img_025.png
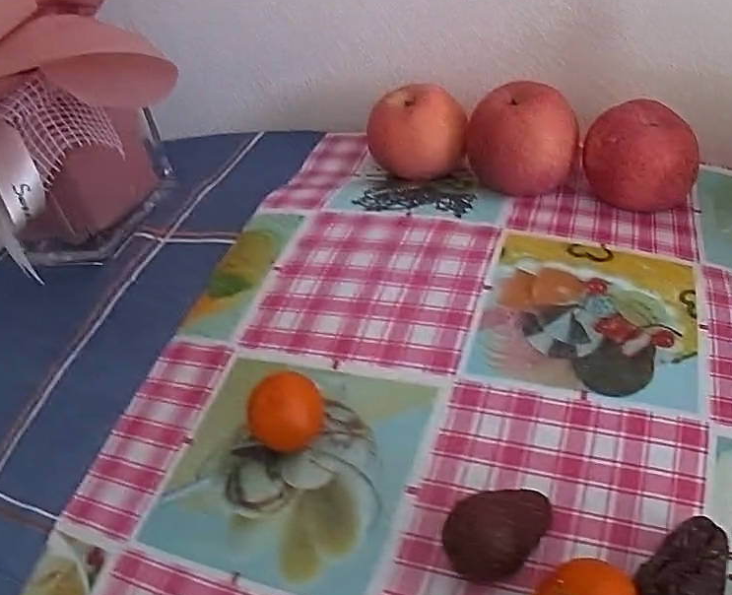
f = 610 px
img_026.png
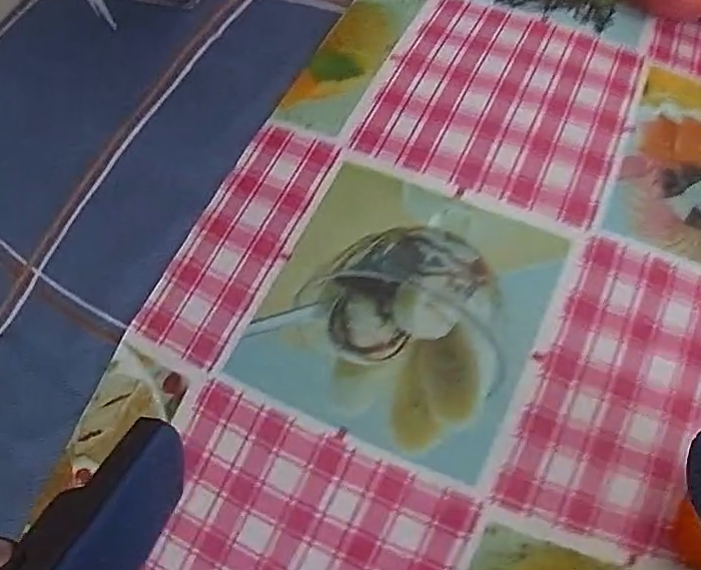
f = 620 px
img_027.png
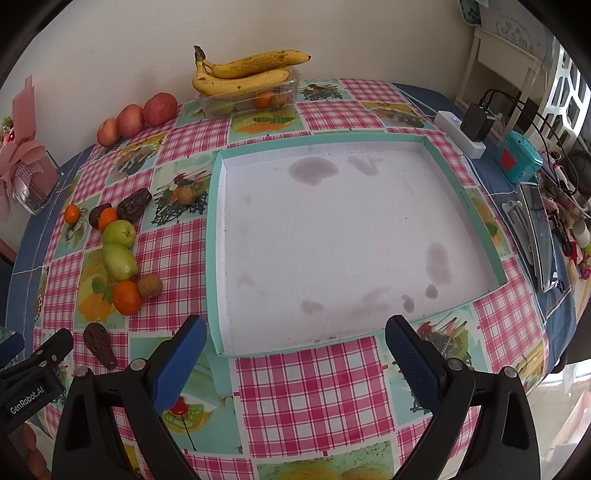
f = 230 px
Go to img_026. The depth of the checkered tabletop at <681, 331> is 23 cm.
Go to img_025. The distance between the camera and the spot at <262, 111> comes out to 54 cm.
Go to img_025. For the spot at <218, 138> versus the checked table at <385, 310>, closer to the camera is the checked table at <385, 310>.
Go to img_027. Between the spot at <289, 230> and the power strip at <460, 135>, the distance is 37 cm.
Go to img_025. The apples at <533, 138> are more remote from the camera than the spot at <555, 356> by 8 cm.
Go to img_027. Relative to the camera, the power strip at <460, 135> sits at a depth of 29 cm.
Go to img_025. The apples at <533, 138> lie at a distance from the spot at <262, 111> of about 27 cm.
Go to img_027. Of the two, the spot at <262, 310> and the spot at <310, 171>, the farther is the spot at <310, 171>.
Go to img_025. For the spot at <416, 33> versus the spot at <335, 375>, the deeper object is the spot at <416, 33>.
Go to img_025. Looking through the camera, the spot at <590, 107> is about 43 cm away.
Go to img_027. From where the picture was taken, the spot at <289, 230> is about 23 cm away.
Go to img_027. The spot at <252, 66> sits 29 cm from the camera.
